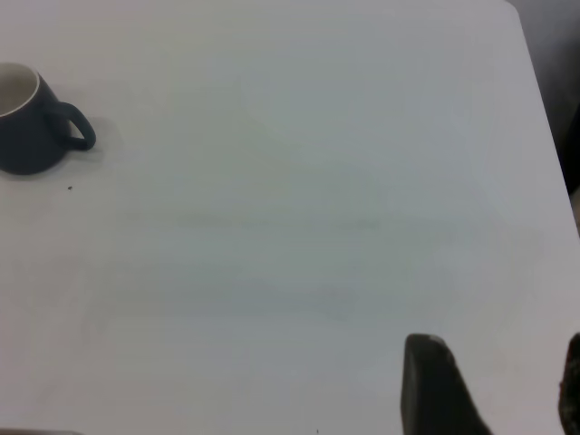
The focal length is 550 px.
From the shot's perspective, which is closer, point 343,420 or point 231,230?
point 343,420

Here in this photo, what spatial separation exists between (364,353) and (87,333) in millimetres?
244

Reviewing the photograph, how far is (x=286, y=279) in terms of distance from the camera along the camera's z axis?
515 mm

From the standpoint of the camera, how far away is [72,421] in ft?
1.480

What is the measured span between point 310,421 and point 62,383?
8.24 inches

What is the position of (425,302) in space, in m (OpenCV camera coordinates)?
(0.127, 0.073, 0.502)

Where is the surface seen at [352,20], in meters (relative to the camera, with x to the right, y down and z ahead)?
(0.085, -0.257, 0.707)

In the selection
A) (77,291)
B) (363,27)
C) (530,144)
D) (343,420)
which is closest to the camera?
(343,420)

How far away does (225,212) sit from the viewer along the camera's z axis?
0.556m

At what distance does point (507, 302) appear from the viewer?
1.644 feet

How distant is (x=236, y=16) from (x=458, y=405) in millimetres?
693

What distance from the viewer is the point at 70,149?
59.2cm

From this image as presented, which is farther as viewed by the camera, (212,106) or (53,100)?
(212,106)

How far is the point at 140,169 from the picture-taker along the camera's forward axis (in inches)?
23.06

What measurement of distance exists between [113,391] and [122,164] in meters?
0.241

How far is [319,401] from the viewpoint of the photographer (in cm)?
45.7

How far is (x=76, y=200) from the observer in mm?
566

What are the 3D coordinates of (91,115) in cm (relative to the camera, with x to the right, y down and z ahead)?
(-21.8, -12.1, 62.7)

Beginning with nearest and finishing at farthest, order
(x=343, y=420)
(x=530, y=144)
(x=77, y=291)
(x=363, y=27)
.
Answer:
(x=343, y=420), (x=77, y=291), (x=530, y=144), (x=363, y=27)

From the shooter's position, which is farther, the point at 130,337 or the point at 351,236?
the point at 351,236

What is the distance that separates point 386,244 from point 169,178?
0.234 metres

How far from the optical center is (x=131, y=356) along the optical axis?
47.9 centimetres

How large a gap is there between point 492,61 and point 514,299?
311 millimetres
